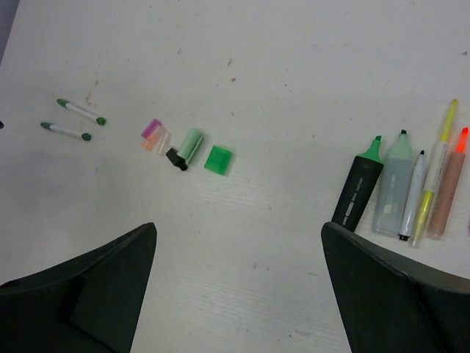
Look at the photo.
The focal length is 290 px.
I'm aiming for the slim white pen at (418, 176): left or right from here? Right
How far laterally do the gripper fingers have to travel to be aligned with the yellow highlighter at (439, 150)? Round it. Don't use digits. Eighteen centimetres to the right
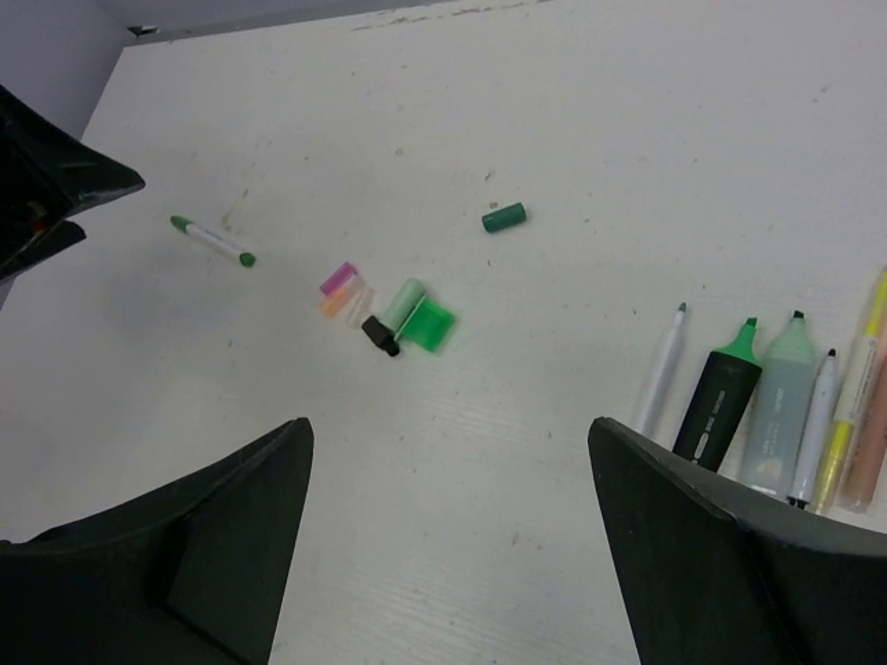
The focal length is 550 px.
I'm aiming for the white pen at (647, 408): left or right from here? Right
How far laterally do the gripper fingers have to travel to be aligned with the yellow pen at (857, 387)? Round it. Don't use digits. Twenty-one centimetres to the right
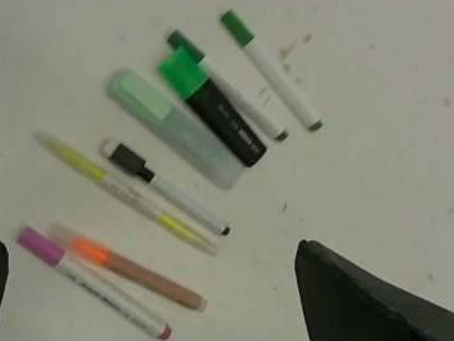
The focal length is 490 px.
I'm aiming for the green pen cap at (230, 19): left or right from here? Right
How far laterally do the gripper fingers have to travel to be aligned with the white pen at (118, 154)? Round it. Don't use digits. Four centimetres to the left
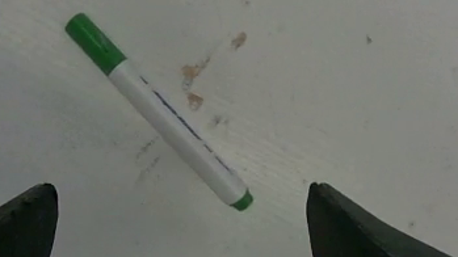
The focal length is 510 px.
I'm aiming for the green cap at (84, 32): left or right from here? Left
